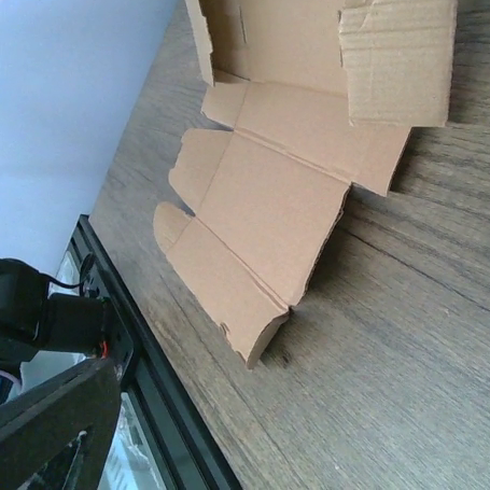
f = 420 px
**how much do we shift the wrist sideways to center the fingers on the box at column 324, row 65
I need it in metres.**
right 0.013 m

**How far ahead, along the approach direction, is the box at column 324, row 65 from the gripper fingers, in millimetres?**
about 248 mm

